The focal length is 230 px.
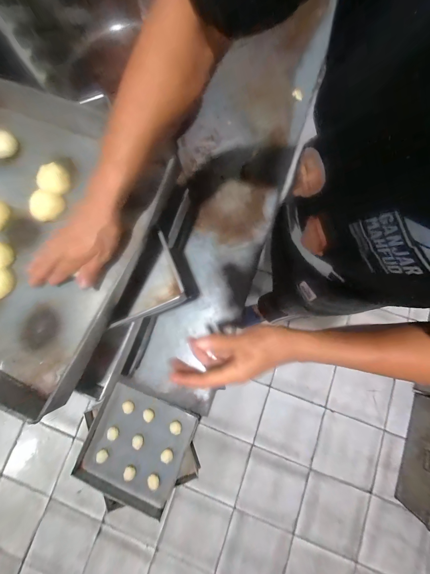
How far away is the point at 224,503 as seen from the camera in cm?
121.3

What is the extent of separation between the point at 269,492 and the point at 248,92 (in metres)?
1.76

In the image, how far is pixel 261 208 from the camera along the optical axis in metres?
0.67

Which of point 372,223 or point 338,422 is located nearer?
point 372,223

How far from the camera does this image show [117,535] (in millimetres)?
1217

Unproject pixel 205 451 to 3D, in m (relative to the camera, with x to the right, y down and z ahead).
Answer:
(-0.050, 0.864, 1.235)

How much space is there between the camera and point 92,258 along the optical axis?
346 millimetres

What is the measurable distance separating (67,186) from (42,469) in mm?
1671

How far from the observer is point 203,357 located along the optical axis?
0.34m

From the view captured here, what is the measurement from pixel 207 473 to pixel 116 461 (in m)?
0.47

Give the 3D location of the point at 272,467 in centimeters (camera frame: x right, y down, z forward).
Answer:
(31.0, 96.6, 125.6)

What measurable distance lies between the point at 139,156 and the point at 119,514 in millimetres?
1760

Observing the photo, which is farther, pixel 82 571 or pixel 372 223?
pixel 82 571

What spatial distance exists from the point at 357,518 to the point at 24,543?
1704 millimetres

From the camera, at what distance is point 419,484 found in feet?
3.39

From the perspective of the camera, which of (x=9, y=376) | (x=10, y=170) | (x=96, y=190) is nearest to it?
(x=96, y=190)

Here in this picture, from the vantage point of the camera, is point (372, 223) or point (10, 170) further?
point (10, 170)

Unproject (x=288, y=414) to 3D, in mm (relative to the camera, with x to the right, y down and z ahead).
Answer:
(420, 734, 1349)

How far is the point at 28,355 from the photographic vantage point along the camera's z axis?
1.241 ft

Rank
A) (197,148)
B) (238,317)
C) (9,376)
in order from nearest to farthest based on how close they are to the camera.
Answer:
1. (9,376)
2. (238,317)
3. (197,148)

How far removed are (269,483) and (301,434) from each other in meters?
0.30

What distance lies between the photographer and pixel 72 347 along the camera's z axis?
0.38 metres

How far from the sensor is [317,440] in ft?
4.25
